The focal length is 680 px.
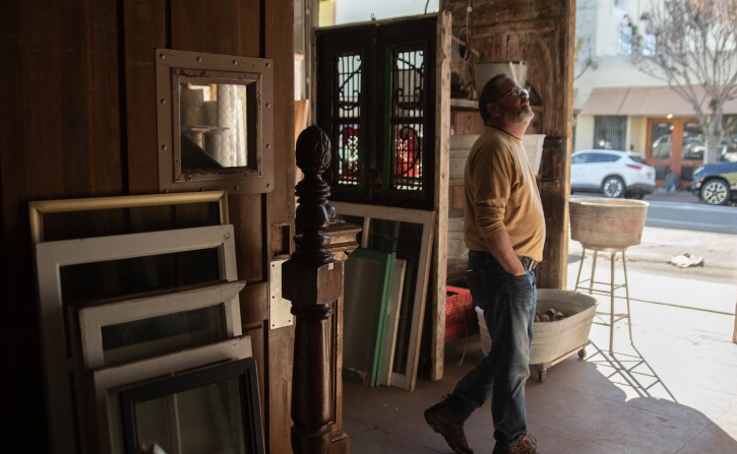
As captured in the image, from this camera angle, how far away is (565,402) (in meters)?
3.99

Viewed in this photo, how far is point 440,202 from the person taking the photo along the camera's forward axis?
164 inches

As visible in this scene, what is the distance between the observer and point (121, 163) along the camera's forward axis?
198 centimetres

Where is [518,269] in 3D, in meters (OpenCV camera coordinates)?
(0.66, 0.19, 2.99)

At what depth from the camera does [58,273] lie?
1782 mm

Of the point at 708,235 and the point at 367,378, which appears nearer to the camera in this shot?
the point at 367,378

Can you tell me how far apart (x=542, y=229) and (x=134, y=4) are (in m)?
1.99

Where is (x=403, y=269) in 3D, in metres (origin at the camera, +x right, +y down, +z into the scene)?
(0.22, 0.27, 4.28)

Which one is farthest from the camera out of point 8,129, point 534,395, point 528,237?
point 534,395

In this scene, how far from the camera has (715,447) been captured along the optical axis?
11.2ft

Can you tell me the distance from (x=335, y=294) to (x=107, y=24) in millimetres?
1068

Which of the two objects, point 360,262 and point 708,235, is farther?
point 708,235

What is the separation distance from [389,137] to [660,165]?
18199 millimetres

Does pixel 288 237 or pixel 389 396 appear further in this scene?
pixel 389 396

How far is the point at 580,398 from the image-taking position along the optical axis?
4047 mm

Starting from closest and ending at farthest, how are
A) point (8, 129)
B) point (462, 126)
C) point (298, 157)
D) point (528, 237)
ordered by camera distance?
point (8, 129) < point (298, 157) < point (528, 237) < point (462, 126)

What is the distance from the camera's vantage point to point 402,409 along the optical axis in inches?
154

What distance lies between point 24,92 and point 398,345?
300 cm

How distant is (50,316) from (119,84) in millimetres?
678

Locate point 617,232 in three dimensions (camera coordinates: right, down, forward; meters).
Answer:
(1.68, 0.03, 4.60)

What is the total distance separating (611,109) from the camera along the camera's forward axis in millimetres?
20079

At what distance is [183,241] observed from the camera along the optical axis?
2.05 metres

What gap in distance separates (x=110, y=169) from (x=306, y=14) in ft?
17.3
